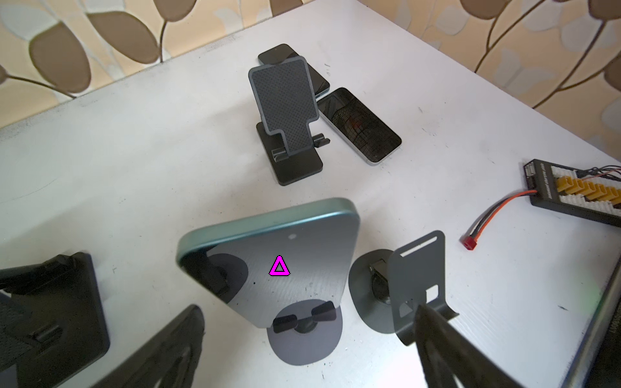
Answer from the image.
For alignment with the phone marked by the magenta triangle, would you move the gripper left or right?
left
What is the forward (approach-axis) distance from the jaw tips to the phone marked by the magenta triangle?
1.3 cm
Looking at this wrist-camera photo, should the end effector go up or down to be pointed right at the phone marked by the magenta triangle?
up
